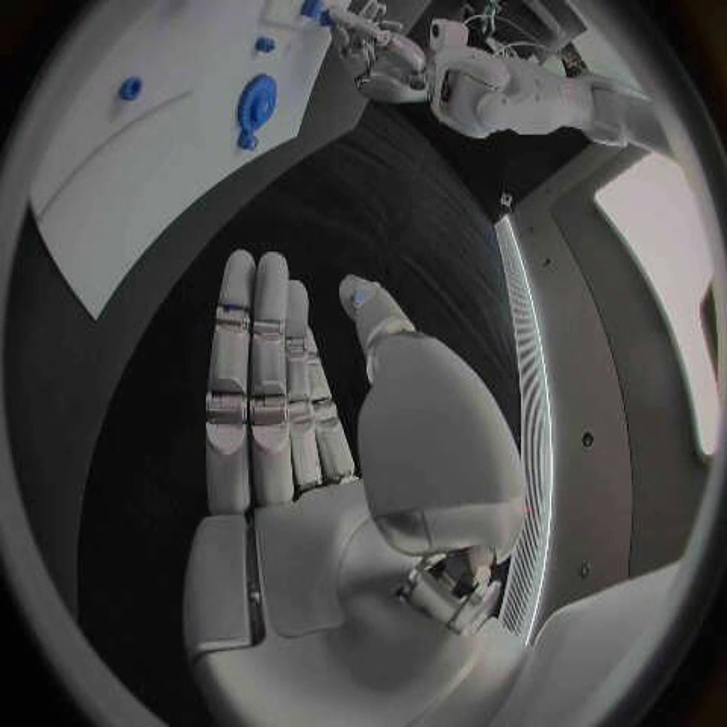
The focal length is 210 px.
Camera-wise, the surface at (302, 173) or the surface at (223, 164), which is closer?
1) the surface at (302, 173)
2) the surface at (223, 164)
2
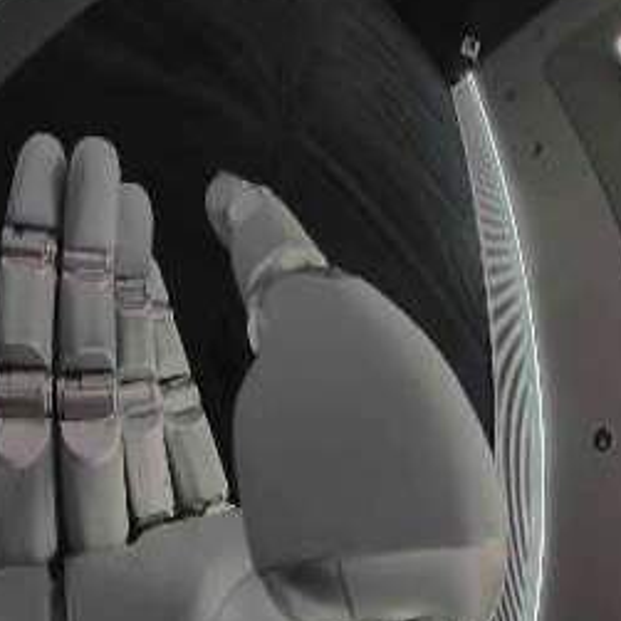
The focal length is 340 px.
Camera-wise, the surface at (461, 270) or the surface at (199, 320), which is closer?
1) the surface at (461, 270)
2) the surface at (199, 320)
2
